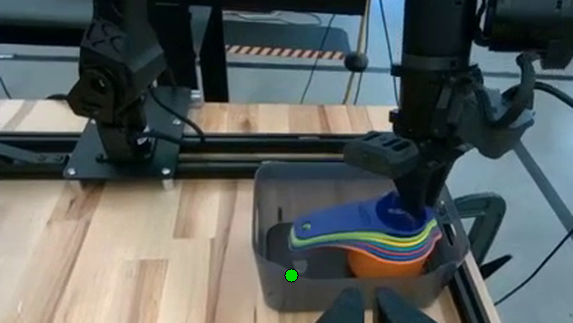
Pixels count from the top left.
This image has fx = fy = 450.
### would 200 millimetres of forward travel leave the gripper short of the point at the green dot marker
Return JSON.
{"answer": true}

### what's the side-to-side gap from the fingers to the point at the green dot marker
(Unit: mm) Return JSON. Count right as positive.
{"right_mm": -42}

